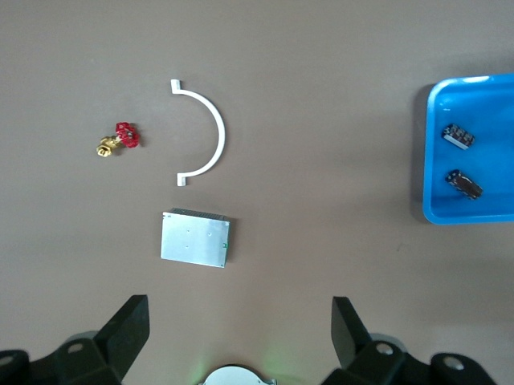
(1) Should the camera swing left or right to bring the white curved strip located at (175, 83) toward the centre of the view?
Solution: left
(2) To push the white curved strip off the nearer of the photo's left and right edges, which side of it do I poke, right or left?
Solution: right
